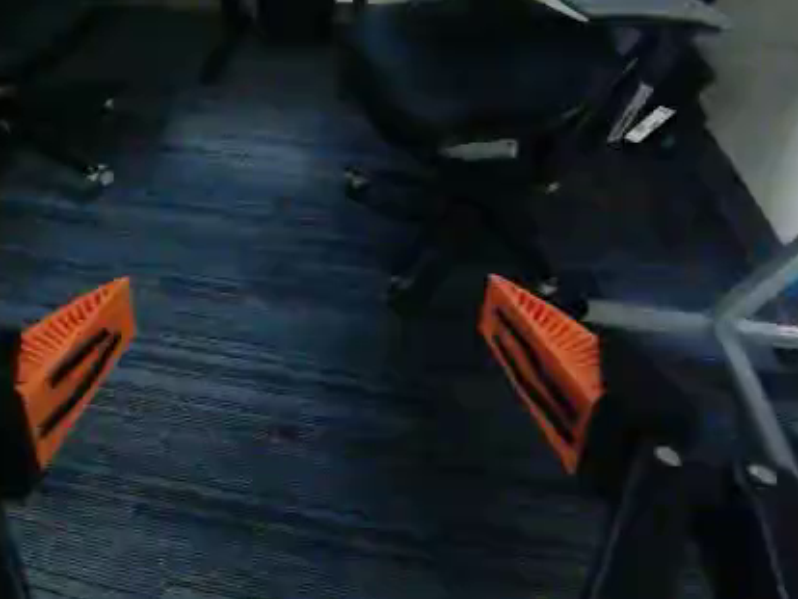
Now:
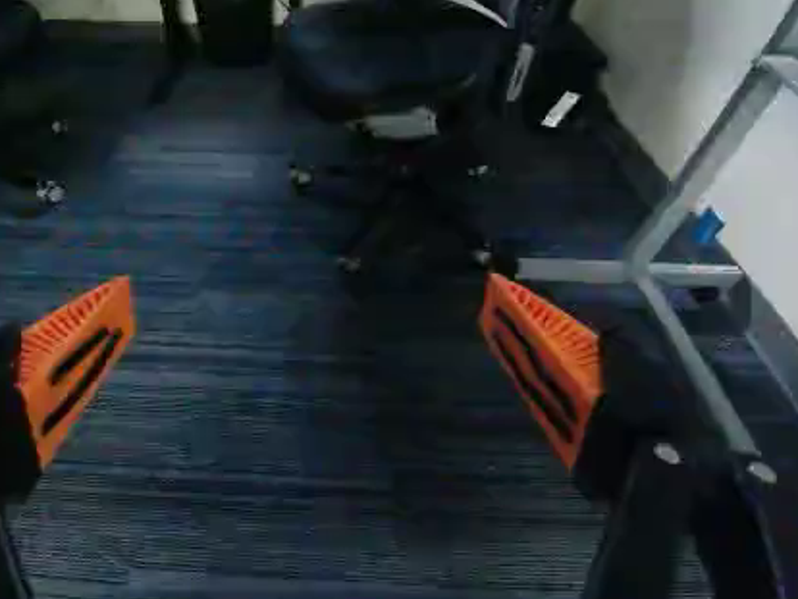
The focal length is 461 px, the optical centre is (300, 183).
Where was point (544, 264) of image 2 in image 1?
[616, 308]
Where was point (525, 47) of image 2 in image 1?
[642, 87]
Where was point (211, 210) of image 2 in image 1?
[258, 208]
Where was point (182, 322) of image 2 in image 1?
[224, 329]
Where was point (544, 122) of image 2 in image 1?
[627, 136]
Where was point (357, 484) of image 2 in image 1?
[393, 527]
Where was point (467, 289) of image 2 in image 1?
hidden
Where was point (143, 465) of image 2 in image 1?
[180, 477]
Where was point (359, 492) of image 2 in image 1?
[394, 536]
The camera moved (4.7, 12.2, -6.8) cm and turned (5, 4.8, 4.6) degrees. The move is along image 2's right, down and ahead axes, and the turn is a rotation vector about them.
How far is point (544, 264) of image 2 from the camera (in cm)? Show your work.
Same point in image 1: (616, 308)
Lens distortion: small
With the camera's turn undone = (616, 308) rotated by (-5, -4.8, -4.6) degrees = (579, 321)
Disparity in y = 321 - 264 = 57 px
Pixels from centre = 321 - 183 = 138 px
Depth = (focal length * move down - pixels from centre * move ahead) / disparity = (461 * 12.2 - 138 * (-6.8)) / 57 = (5624.2 - (-938.4)) / 57 = 6562.6 / 57 = 115.1 cm
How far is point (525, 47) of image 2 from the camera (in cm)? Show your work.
Same point in image 1: (642, 87)
Lens distortion: small
With the camera's turn undone = (642, 87) rotated by (-5, -4.8, -4.6) degrees = (574, 109)
Disparity in y = 109 - 47 = 62 px
Pixels from centre = 109 - 183 = -74 px
Depth = (focal length * move down - pixels from centre * move ahead) / disparity = (461 * 12.2 - (-74) * (-6.8)) / 62 = (5624.2 - 503.2) / 62 = 5121 / 62 = 82.6 cm
